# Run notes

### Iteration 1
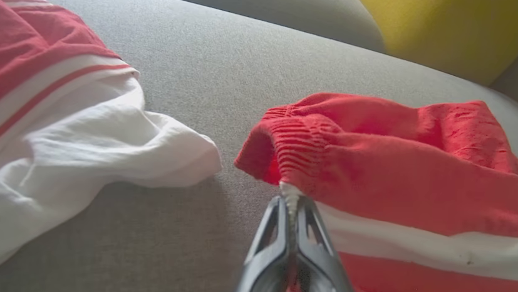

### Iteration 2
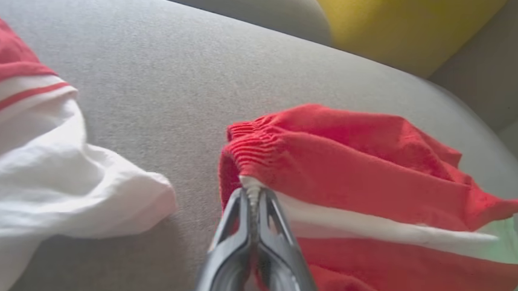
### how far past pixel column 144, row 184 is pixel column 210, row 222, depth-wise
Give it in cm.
3.2

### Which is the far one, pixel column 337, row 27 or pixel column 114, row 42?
pixel column 337, row 27

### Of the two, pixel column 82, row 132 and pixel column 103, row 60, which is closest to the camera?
pixel column 82, row 132

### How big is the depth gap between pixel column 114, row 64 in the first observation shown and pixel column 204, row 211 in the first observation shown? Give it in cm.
3.6

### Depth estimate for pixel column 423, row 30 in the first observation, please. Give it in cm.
62.5

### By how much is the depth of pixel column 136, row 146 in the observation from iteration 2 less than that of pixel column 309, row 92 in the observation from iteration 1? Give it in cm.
11.2

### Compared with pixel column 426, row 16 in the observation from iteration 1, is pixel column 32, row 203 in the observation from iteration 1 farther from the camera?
No

